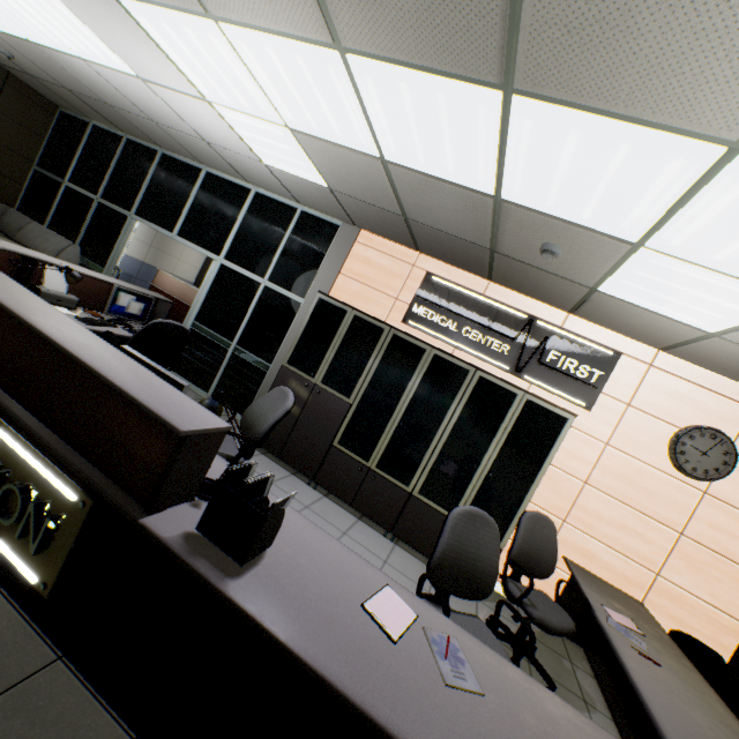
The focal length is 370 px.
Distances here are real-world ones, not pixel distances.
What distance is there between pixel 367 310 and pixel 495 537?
3348mm

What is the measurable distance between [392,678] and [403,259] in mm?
4516

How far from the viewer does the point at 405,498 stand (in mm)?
4195

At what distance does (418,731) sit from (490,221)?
3254 mm

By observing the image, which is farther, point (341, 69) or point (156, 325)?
point (156, 325)

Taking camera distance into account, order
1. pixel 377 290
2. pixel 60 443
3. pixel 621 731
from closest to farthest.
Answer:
1. pixel 60 443
2. pixel 621 731
3. pixel 377 290

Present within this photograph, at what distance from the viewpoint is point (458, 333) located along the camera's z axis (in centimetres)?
468

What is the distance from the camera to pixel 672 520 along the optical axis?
12.9 feet

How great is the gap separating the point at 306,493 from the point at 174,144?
5.65m

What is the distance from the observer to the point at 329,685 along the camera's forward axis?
1.27 m

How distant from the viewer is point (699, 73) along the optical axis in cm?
134

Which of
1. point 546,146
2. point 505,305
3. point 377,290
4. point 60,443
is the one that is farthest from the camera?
point 377,290

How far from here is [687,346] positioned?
363 centimetres

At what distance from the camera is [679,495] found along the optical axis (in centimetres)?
394

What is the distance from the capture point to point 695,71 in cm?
134

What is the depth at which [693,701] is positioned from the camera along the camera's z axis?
7.87ft

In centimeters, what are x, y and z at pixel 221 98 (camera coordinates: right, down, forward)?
(-138, -252, 343)

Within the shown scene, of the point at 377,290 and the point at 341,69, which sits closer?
the point at 341,69

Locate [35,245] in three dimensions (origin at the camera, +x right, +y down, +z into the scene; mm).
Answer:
(-6078, -2257, 6719)

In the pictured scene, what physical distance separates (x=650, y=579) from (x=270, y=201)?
22.6 feet

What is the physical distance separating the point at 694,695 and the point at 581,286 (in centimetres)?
315

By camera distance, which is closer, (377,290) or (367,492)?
(367,492)

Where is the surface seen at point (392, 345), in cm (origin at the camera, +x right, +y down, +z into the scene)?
(27, -28, 440)
